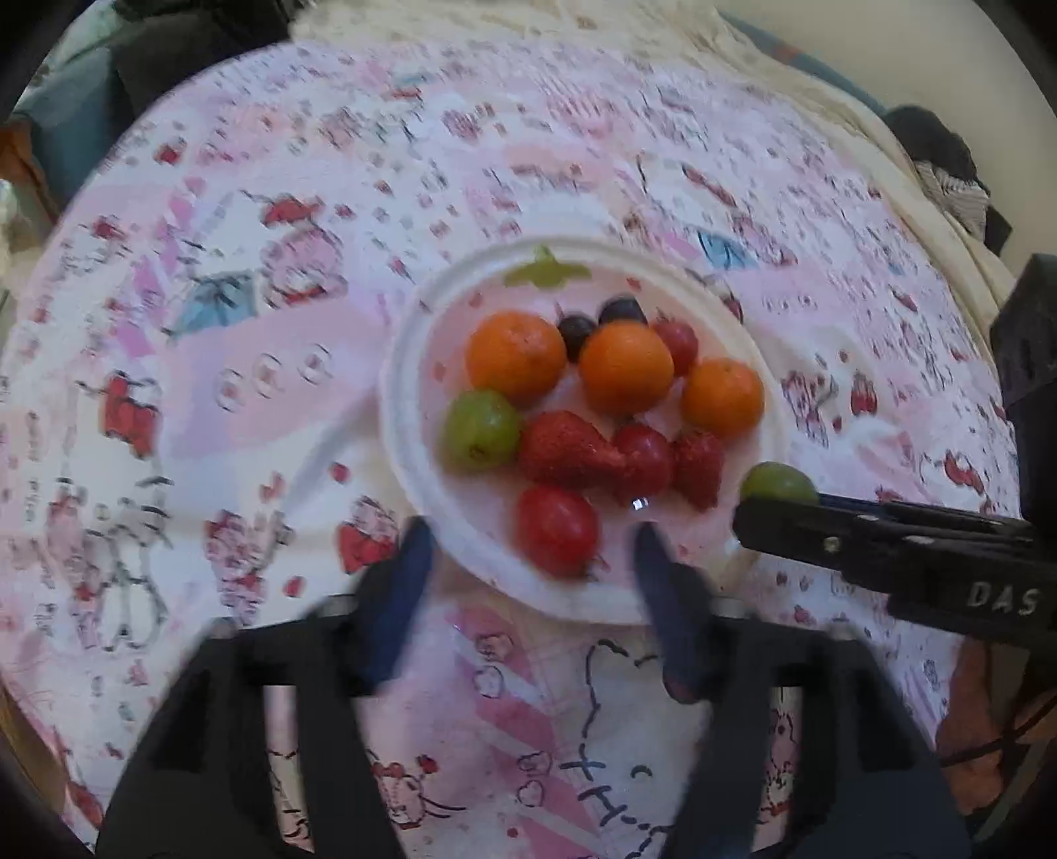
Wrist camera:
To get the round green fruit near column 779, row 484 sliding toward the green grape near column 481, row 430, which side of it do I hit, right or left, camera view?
right

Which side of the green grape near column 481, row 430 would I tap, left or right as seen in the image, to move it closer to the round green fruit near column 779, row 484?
left

